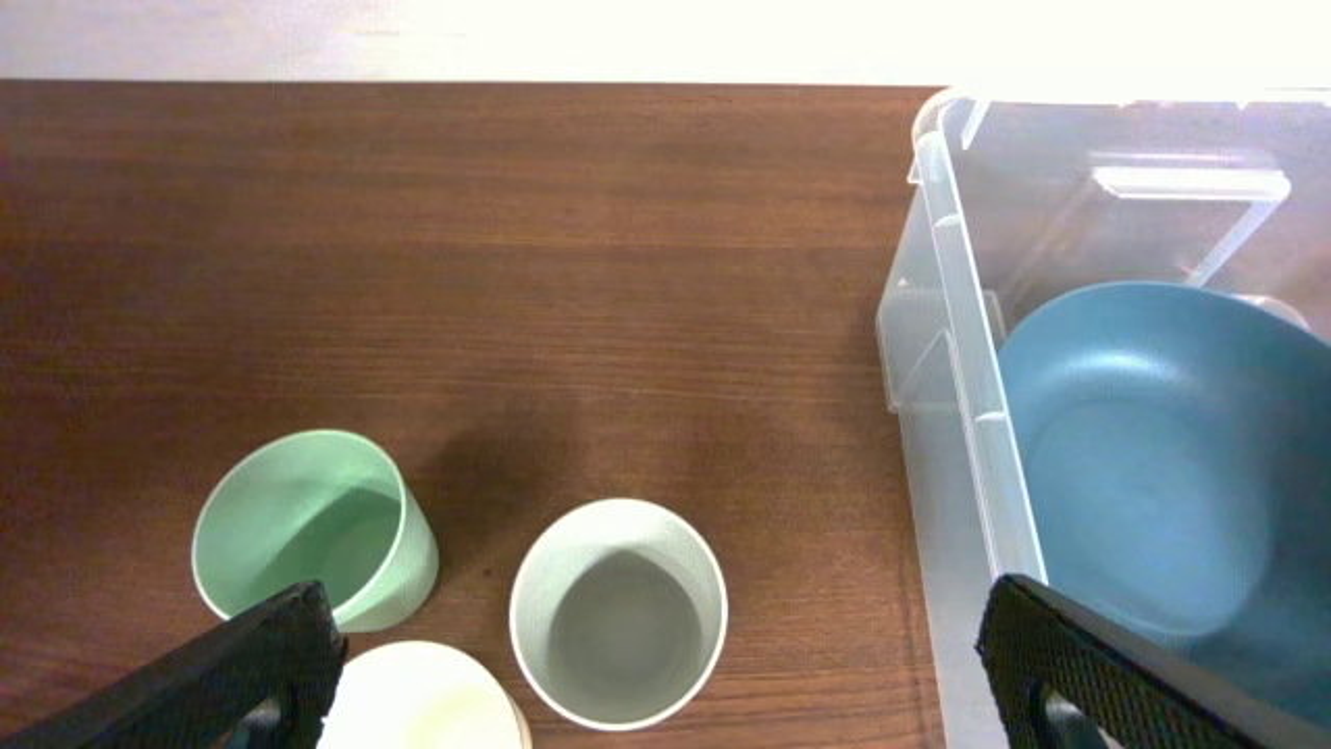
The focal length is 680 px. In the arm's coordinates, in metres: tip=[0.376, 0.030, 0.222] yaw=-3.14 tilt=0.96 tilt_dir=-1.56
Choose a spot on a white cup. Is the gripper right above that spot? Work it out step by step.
White cup: pixel (618, 610)
Spot straight below the gripper: (666, 695)
Offset right in the picture ≈ -0.023 m
Offset up in the picture ≈ 0.039 m
Picture right, in the arm's axes = (cos(yaw), sin(yaw)) = (cos(-3.14), sin(-3.14)) = (-1.000, -0.002)
Picture up, in the arm's axes = (-sin(yaw), cos(yaw)) = (0.002, -1.000)
Move = offset right · picture right + offset up · picture up = -0.023 · (-1.000, -0.002) + 0.039 · (0.002, -1.000) = (0.023, -0.039) m
Target = tip + move = (0.376, 0.030) + (0.023, -0.039) = (0.399, -0.009) m
Distance to move = √(0.023² + (-0.039)²) = 0.045 m
Lined up (within 0.02 m)? 0.045 ≥ 0.02, so no
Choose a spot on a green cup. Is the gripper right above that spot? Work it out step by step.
Green cup: pixel (315, 529)
Spot straight below the gripper: (666, 695)
Offset right in the picture ≈ -0.166 m
Offset up in the picture ≈ 0.071 m
Picture right, in the arm's axes = (cos(yaw), sin(yaw)) = (cos(-3.14), sin(-3.14)) = (-1.000, -0.002)
Picture up, in the arm's axes = (-sin(yaw), cos(yaw)) = (0.002, -1.000)
Move = offset right · picture right + offset up · picture up = -0.166 · (-1.000, -0.002) + 0.071 · (0.002, -1.000) = (0.166, -0.071) m
Target = tip + move = (0.376, 0.030) + (0.166, -0.071) = (0.542, -0.041) m
Distance to move = √(0.166² + (-0.071)²) = 0.181 m
Lined up (within 0.02 m)? 0.181 ≥ 0.02, so no
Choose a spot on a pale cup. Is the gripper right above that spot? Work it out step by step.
Pale cup: pixel (427, 704)
Spot straight below the gripper: (666, 695)
Offset right in the picture ≈ -0.101 m
Offset up in the picture ≈ -0.002 m
Picture right, in the arm's axes = (cos(yaw), sin(yaw)) = (cos(-3.14), sin(-3.14)) = (-1.000, -0.002)
Picture up, in the arm's axes = (-sin(yaw), cos(yaw)) = (0.002, -1.000)
Move = offset right · picture right + offset up · picture up = -0.101 · (-1.000, -0.002) + (-0.002) · (0.002, -1.000) = (0.101, 0.002) m
Target = tip + move = (0.376, 0.030) + (0.101, 0.002) = (0.477, 0.032) m
Distance to move = √(0.101² + 0.002²) = 0.101 m
Lined up (within 0.02 m)? 0.101 ≥ 0.02, so no
